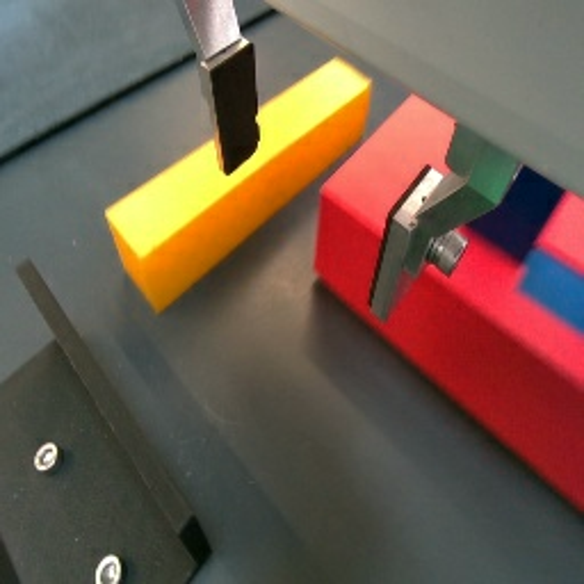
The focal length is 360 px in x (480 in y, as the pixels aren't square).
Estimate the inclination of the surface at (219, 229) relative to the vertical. Around 0°
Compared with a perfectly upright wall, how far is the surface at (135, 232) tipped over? Around 89°
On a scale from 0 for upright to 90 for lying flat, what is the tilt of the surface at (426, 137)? Around 90°
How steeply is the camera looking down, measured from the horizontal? Around 52°
